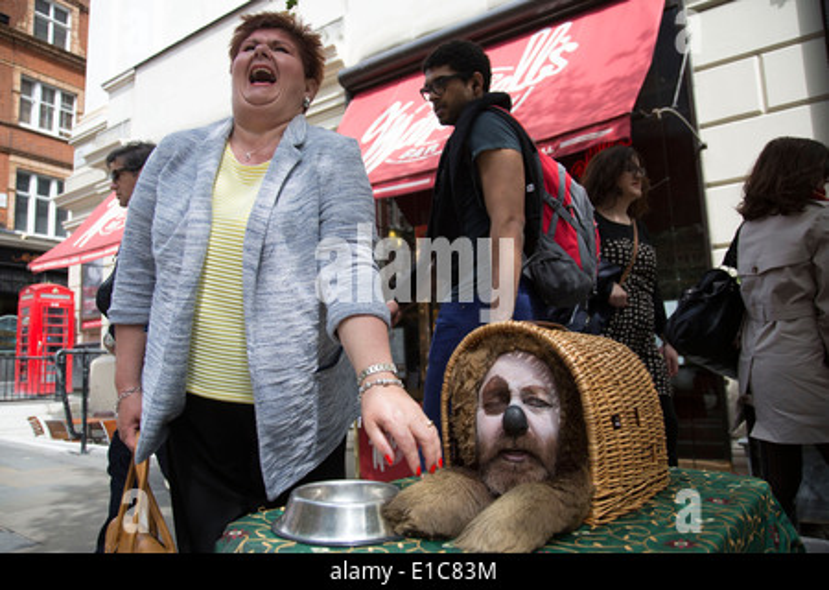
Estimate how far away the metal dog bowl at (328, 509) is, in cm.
103.7
